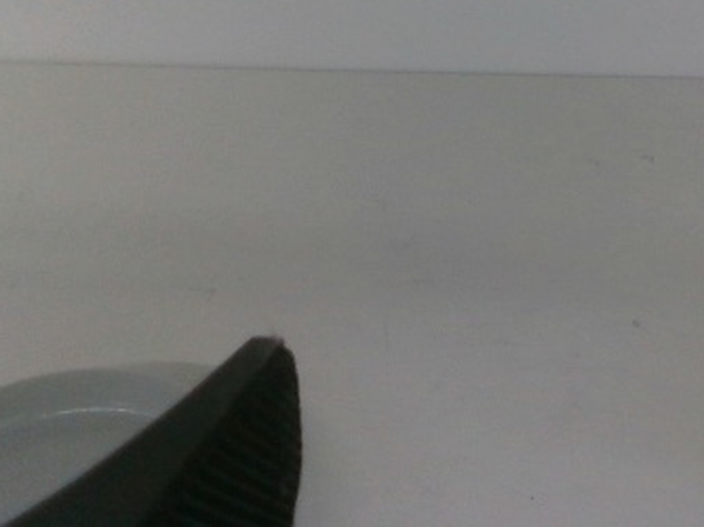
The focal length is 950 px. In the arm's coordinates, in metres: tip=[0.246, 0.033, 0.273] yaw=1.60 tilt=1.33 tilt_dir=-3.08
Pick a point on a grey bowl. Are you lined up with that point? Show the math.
Grey bowl: at (17, 443)
Where the gripper would land if it went straight down: below the picture
Error right in the picture: about -0.248 m
Error up in the picture: about 0.205 m
Picture right, in the arm's axes = (cos(yaw), sin(yaw)) = (cos(1.60), sin(1.60)) = (-0.029, 1.000)
Picture up, in the arm's axes = (-sin(yaw), cos(yaw)) = (-1.000, -0.029)
Move = error right * picture right + error up * picture up = -0.248 * (-0.029, 1.000) + 0.205 * (-1.000, -0.029) = (-0.198, -0.254) m
New position = tip + move = (0.246, 0.033) + (-0.198, -0.254) = (0.048, -0.221) m
Length of the move = sqrt((-0.198)^2 + (-0.254)^2) = 0.322 m
Lined up (within 0.02 m)? 0.322 >= 0.02, so no
